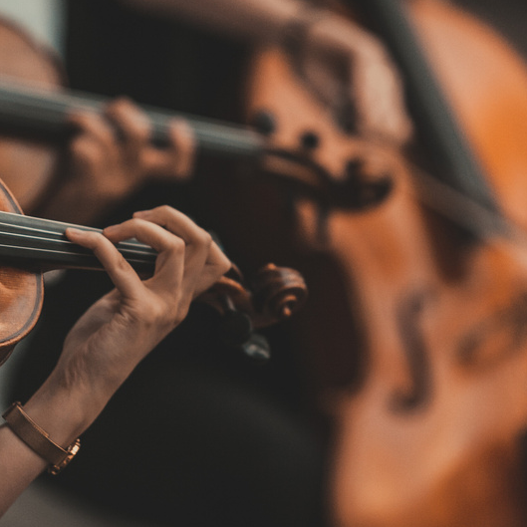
the spot at x=199, y=275/the spot at x=11, y=128 closer to camera ... The spot at x=199, y=275.
camera range to the spot at x=68, y=398 ... 25.9 in.
the gold bracelet at pixel x=39, y=438 distance from viewpoint ... 25.6 in.
camera range to the spot at x=155, y=265 ... 27.1 in.
range the gold bracelet at pixel x=39, y=438 to the spot at x=155, y=265 ... 6.1 in.
